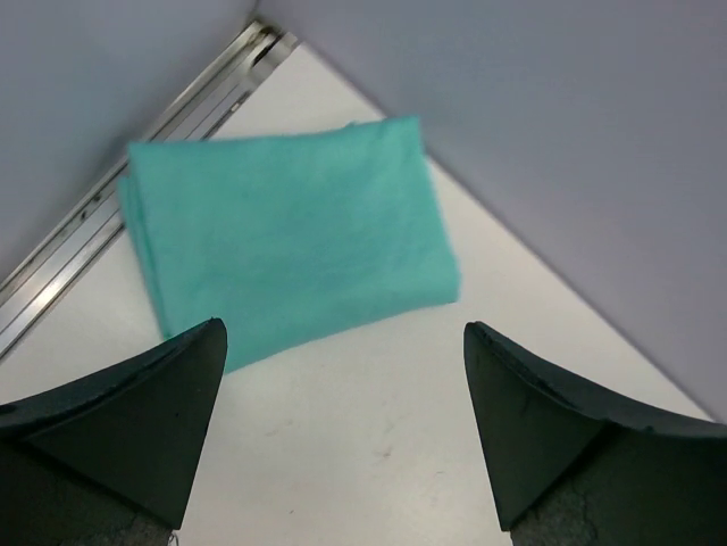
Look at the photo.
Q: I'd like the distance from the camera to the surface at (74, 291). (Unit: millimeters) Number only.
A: 330
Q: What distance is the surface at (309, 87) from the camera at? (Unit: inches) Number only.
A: 17.7
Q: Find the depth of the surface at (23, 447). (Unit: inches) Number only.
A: 2.4
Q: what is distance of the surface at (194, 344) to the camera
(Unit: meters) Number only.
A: 0.121
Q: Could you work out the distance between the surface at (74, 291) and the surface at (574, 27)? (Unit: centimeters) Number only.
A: 40.1
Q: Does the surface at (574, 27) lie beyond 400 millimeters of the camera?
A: No
